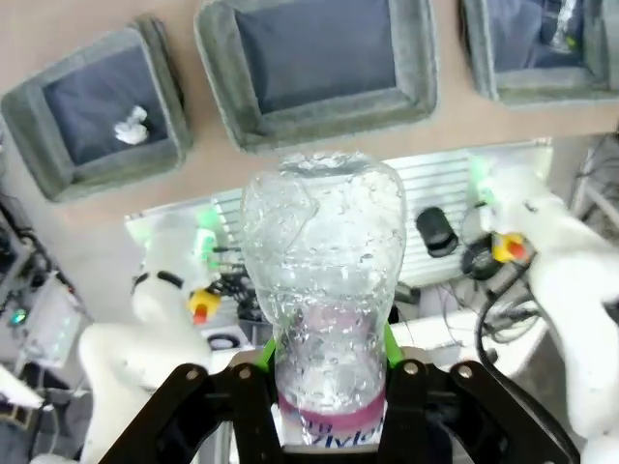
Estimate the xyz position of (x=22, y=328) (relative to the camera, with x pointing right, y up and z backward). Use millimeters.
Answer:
(-1752, -551, -1546)

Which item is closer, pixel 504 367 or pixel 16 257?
pixel 504 367

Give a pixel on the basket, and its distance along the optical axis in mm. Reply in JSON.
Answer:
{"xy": [542, 89], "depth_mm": 456}

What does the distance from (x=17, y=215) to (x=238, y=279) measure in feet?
5.617

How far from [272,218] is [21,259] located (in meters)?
2.237

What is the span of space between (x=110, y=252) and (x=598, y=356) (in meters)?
2.153

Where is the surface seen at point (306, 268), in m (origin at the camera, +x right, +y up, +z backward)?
(-0.002, -0.010, -0.111)

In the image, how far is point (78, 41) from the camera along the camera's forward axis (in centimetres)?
38.8

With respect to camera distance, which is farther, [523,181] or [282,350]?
[523,181]

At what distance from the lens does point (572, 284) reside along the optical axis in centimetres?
46.7

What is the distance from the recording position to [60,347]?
181.4cm

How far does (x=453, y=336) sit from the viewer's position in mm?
1002

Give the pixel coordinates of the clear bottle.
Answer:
(324, 251)

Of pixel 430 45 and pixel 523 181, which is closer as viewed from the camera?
pixel 430 45

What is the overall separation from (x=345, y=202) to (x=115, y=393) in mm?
515

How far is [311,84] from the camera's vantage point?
47.6 centimetres

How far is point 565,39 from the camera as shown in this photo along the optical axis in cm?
37.9

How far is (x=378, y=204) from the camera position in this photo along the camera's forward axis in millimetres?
113

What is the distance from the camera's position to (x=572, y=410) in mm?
455
